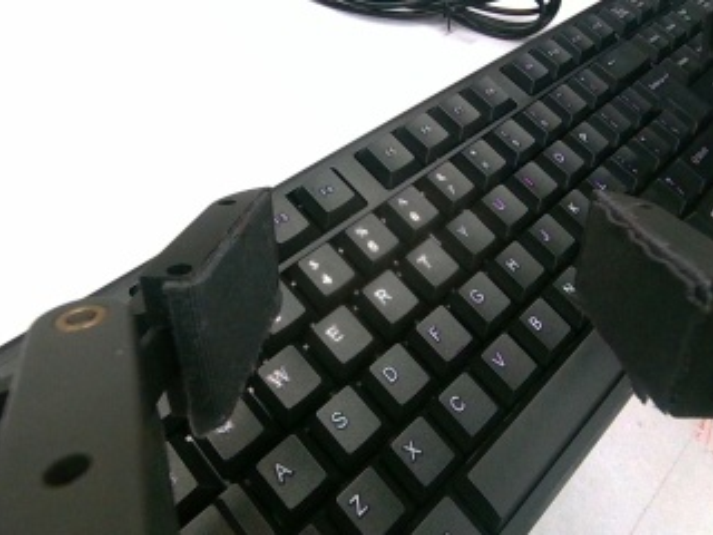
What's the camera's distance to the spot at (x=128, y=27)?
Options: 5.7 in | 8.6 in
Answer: 8.6 in
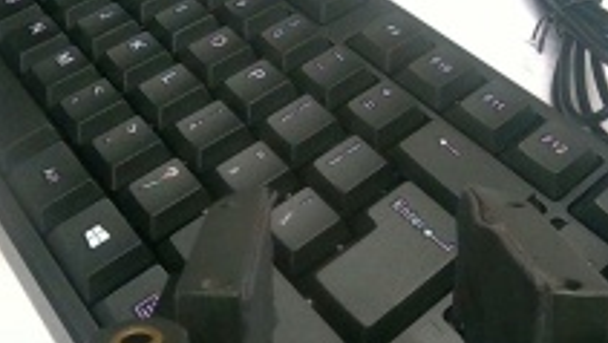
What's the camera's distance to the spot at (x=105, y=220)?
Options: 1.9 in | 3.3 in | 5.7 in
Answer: 5.7 in
